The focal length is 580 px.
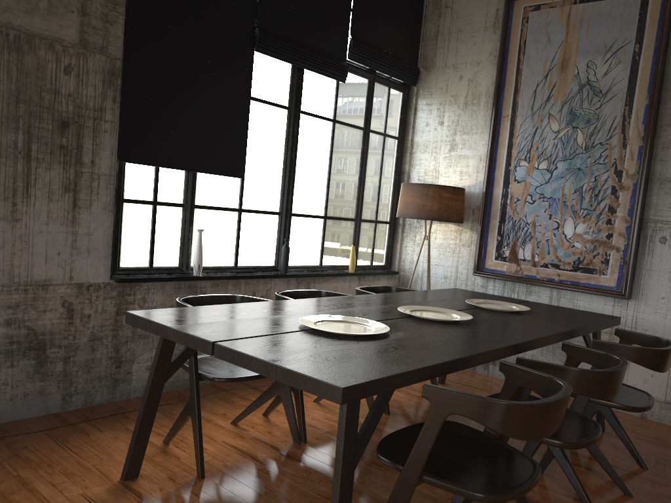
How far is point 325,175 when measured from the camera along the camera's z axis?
20.5 feet

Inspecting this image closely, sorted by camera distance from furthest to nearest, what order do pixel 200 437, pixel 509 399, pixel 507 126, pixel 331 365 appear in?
pixel 507 126 → pixel 200 437 → pixel 509 399 → pixel 331 365

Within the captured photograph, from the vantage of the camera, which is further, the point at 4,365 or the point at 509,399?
the point at 4,365

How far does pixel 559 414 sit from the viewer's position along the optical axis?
245 cm

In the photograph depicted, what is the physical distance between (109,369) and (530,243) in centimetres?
430

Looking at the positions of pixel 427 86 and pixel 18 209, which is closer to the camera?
pixel 18 209

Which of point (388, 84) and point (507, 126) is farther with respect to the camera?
point (388, 84)

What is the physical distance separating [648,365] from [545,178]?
9.20ft

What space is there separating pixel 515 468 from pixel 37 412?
131 inches

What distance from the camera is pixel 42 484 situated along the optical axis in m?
3.23

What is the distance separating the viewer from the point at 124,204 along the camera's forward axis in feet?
15.0

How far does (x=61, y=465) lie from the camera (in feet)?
11.4

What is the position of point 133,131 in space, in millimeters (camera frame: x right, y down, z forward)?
(-1549, -1065, 4451)

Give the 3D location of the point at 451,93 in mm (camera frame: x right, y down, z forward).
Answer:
(1368, -2074, 6832)

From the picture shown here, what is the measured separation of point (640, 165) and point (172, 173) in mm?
4280

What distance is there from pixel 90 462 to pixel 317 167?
12.0ft

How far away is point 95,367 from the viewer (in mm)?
4463

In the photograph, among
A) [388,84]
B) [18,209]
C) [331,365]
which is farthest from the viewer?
[388,84]

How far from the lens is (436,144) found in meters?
6.98

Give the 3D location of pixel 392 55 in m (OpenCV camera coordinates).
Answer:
(0.65, -2.46, 6.66)

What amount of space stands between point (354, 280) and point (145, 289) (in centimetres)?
268

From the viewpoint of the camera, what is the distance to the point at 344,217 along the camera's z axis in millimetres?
6574

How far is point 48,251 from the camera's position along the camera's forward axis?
13.4 ft
